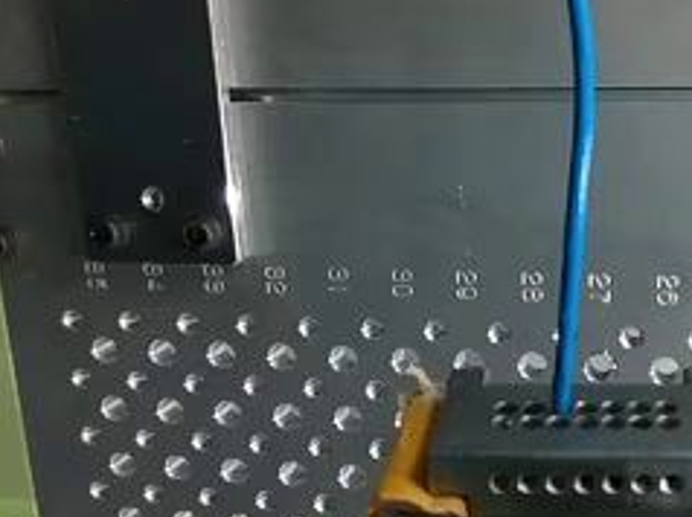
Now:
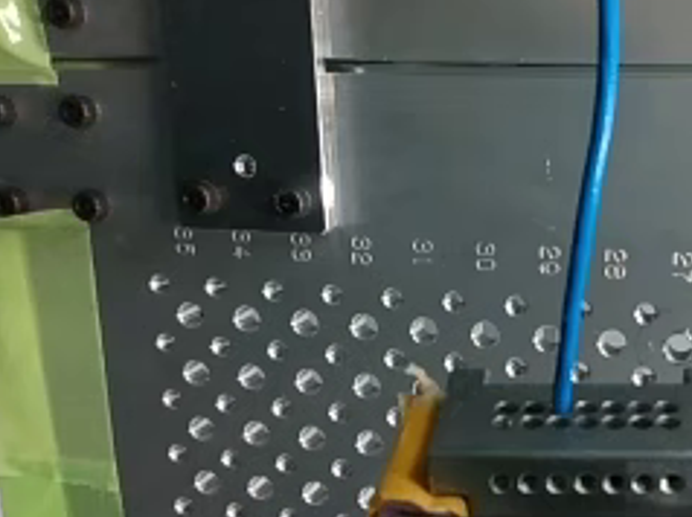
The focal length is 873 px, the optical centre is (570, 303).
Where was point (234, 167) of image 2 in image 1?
[141, 200]
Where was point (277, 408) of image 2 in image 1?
[198, 441]
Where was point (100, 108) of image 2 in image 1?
[2, 144]
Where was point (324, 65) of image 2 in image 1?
[228, 94]
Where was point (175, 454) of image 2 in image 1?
[97, 491]
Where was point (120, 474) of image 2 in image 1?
[41, 514]
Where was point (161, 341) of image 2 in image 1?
[77, 377]
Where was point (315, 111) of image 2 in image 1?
[221, 142]
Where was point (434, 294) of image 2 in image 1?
[352, 322]
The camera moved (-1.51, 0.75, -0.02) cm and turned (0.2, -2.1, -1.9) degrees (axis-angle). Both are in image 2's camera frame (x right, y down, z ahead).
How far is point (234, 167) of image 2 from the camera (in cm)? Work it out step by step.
Match in image 1: (141, 200)
Lens distortion: small
With the camera's turn undone = (141, 200) rotated by (-0.2, 2.1, 1.9) degrees = (184, 191)
Disparity in x = 184 - 234 = -50 px
Pixels from centre = 184 - 570 = -386 px
Depth = (focal length * move right - pixels from centre * move ahead) / disparity = (873 * (-1.51) - (-386) * (-0.02)) / (-50) = (-1318.23 - 7.72) / (-50) = -1325.95 / (-50) = 26.5 cm
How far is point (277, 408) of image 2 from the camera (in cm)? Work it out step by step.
Match in image 1: (198, 441)
Lens distortion: small
With the camera's turn undone = (198, 441) rotated by (-0.2, 2.1, 1.9) degrees = (231, 430)
Disparity in x = 231 - 277 = -46 px
Pixels from centre = 231 - 570 = -339 px
Depth = (focal length * move right - pixels from centre * move ahead) / disparity = (873 * (-1.51) - (-339) * (-0.02)) / (-46) = (-1318.23 - 6.78) / (-46) = -1325.01 / (-46) = 28.8 cm
